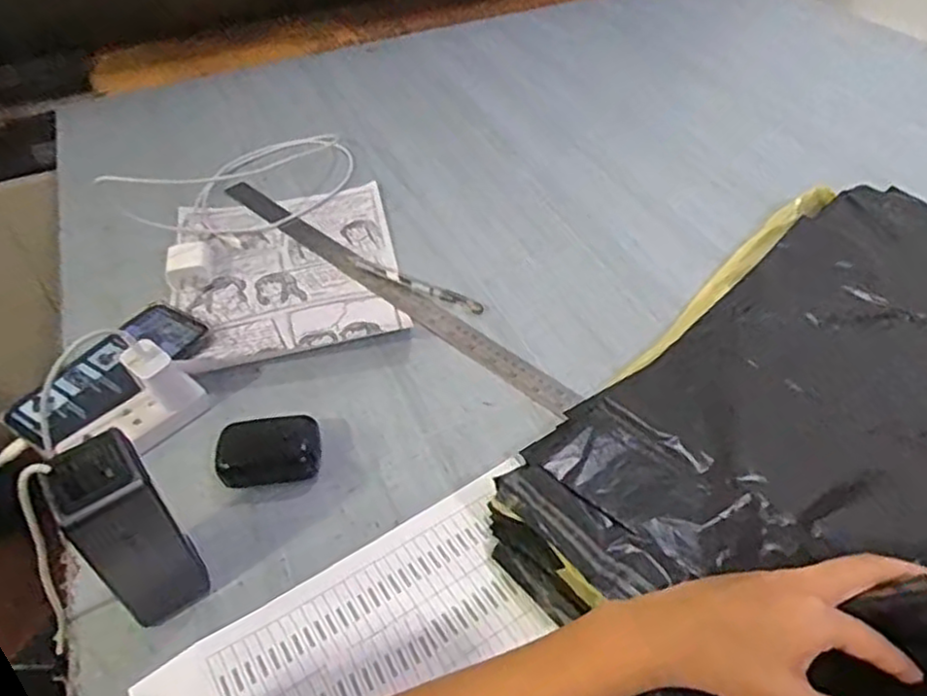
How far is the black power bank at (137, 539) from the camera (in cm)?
43.0
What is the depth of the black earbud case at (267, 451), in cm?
54.4
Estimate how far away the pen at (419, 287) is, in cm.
70.6
